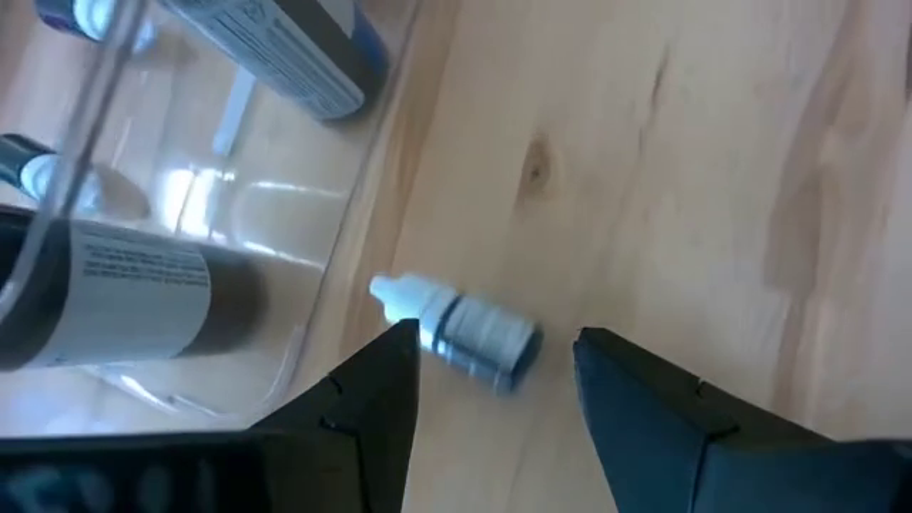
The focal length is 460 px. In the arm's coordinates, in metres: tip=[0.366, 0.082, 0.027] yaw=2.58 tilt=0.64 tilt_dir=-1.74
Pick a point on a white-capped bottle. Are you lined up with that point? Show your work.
White-capped bottle: at (463, 331)
Where the gripper would land, going straight down: (514, 345)
Offset right in the image ≈ -0.014 m
Offset up in the image ≈ 0.004 m
Image right, in the arm's axes = (cos(yaw), sin(yaw)) = (cos(2.58), sin(2.58)) = (-0.846, 0.533)
Image up, in the arm's axes = (-sin(yaw), cos(yaw)) = (-0.533, -0.846)
Move = offset right * image right + offset up * image up = -0.014 * (-0.846, 0.533) + 0.004 * (-0.533, -0.846) = (0.010, -0.011) m
Goal = tip + move = (0.366, 0.082) + (0.010, -0.011) = (0.376, 0.071) m
Length of the move = sqrt(0.010^2 + (-0.011)^2) = 0.015 m
Lined up (within 0.02 m)? 0.015 < 0.02, so yes
